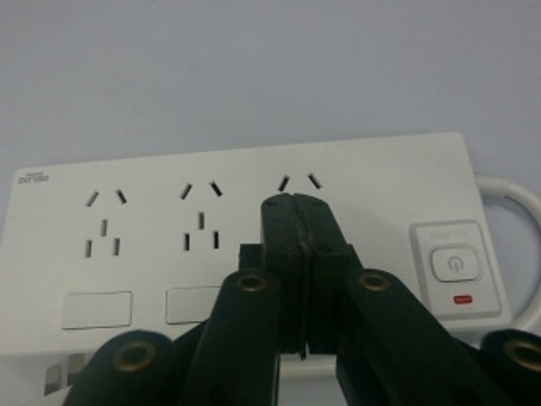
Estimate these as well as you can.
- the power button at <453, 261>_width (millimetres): 18
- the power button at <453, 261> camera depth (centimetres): 14.5
